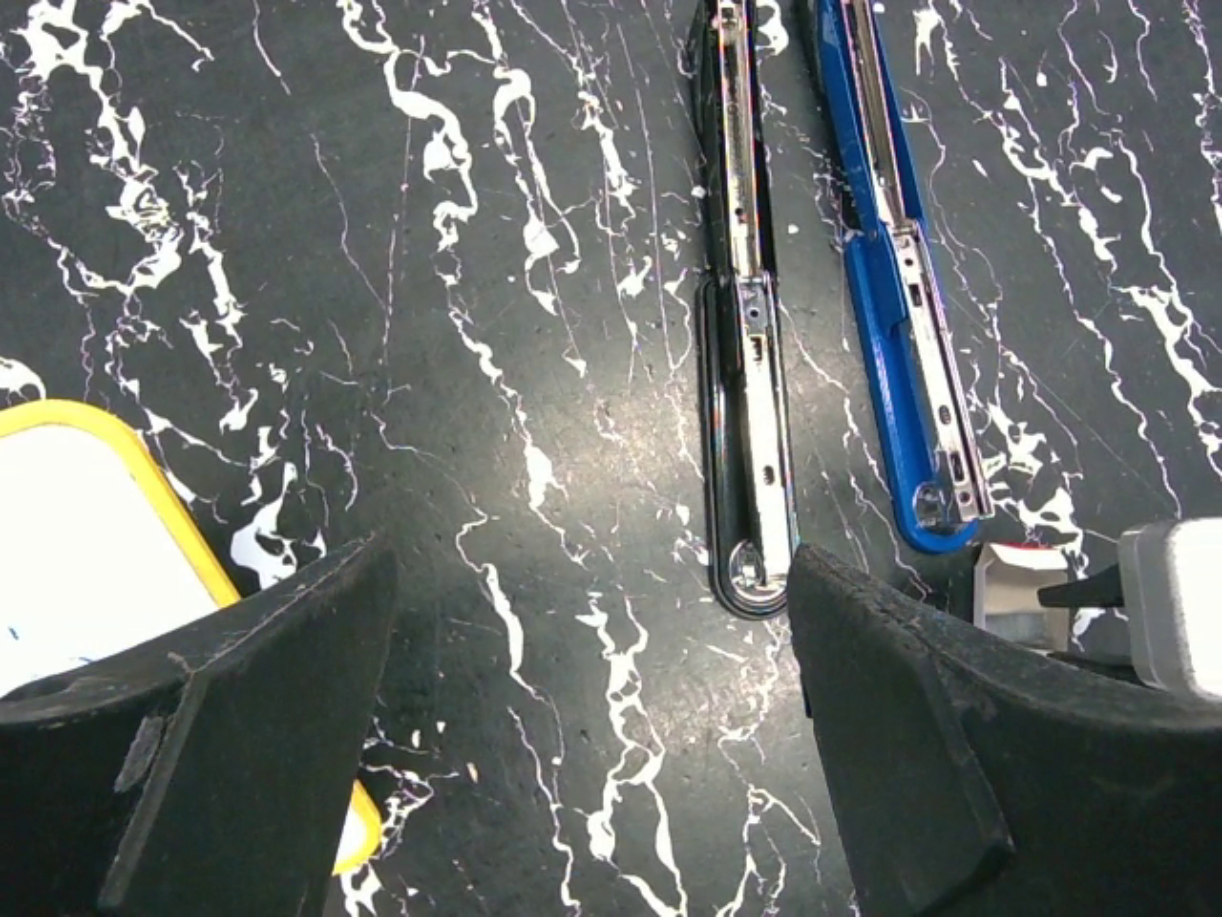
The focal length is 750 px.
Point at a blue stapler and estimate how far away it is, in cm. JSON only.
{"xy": [940, 488], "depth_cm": 33.1}
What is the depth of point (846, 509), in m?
0.350
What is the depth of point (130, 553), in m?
0.217
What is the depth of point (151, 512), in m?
0.213
